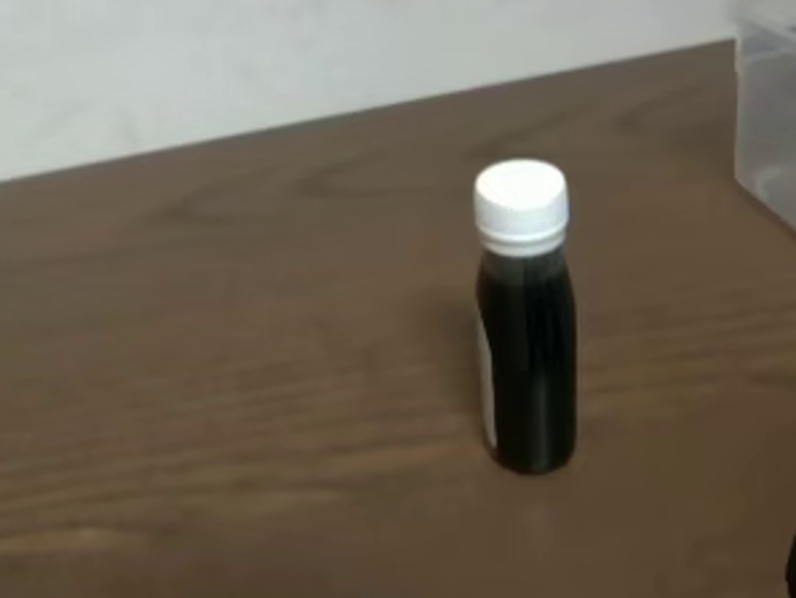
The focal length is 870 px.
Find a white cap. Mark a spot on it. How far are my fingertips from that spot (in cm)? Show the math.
Where the fingertips would meet: pixel (350, 540), depth ≈ 9.5 cm
White cap: pixel (522, 182), depth ≈ 28.0 cm
Forward = object depth − fingertip depth = 28.0 − 9.5 = 18.5 cm
Right of the fingertips ≈ 5.3 cm
Down from the fingertips ≈ -5.0 cm
Straight-line distance = √(forward² + right² + down²) = √(18.5² + 5.3² + (-5.0)²) = 19.9 cm
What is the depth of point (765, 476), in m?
0.307
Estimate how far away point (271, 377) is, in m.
0.389
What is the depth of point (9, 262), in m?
0.510
